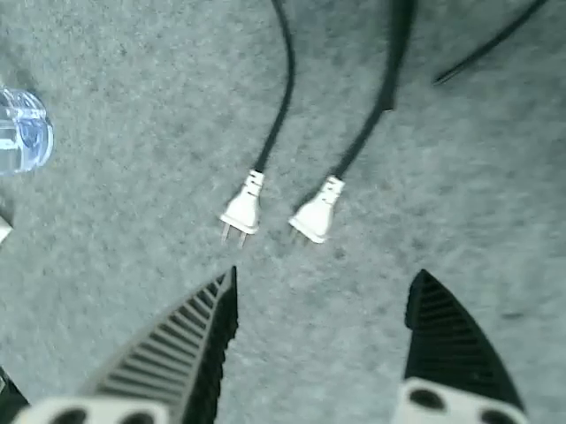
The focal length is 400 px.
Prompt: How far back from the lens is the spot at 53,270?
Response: 319 millimetres.

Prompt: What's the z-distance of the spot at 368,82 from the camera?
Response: 226 millimetres.

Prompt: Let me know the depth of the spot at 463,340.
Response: 93 millimetres.

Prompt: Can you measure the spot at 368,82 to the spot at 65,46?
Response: 210 millimetres.

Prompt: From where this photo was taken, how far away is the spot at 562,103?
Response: 200 millimetres.

